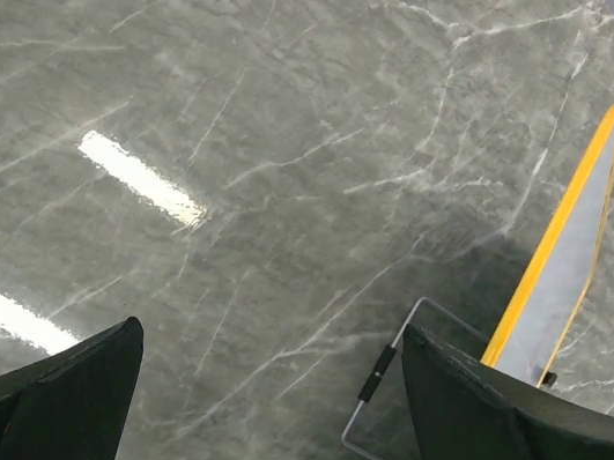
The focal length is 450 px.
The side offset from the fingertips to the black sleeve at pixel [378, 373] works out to 8.6 cm right.
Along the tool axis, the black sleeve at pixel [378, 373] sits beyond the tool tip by 11.5 cm.
